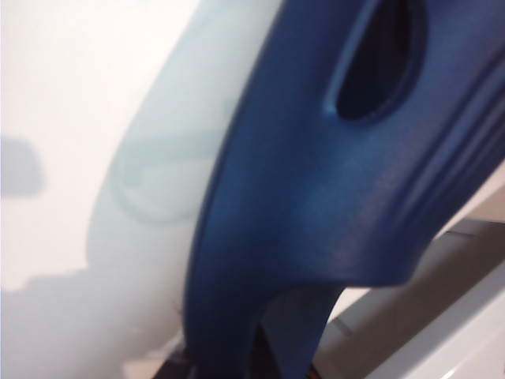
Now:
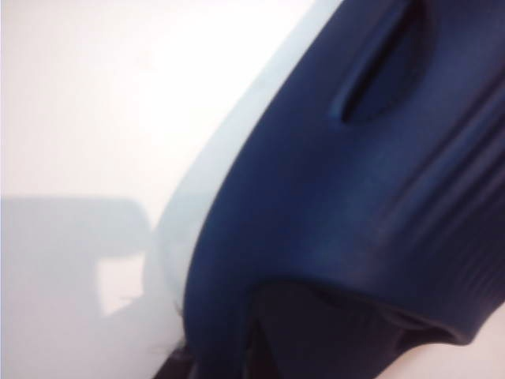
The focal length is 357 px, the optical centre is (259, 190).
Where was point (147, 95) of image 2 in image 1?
out of view
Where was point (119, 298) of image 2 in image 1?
out of view
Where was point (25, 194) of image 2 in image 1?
out of view
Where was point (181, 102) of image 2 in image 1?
out of view
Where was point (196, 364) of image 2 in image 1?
on the gripper
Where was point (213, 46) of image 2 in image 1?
out of view
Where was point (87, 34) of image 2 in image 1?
out of view
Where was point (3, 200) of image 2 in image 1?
out of view
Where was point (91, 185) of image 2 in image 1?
out of view
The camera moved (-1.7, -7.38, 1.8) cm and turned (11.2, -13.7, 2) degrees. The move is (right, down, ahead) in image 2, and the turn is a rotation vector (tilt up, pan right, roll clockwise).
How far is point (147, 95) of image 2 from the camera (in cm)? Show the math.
Match in image 1: out of view, so can't triangulate
Depth by eye ≈ 16.7 cm
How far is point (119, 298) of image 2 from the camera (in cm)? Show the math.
Match in image 1: out of view, so can't triangulate
Depth by eye ≈ 15.9 cm
